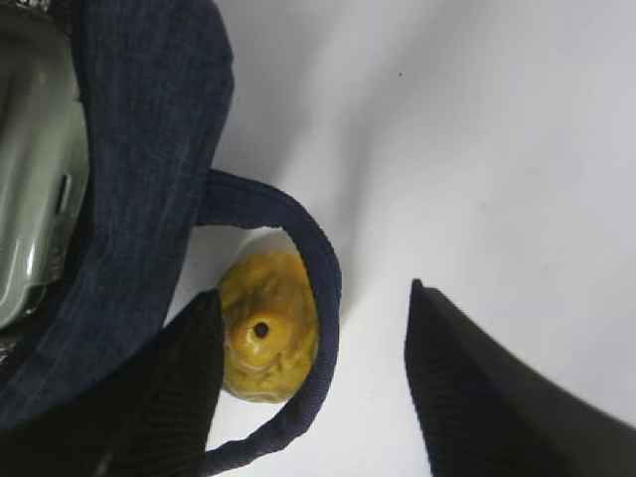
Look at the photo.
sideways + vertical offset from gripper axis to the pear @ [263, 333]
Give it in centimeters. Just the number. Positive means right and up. (-2.0, -5.3)
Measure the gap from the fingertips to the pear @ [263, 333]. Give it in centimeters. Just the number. 8.6
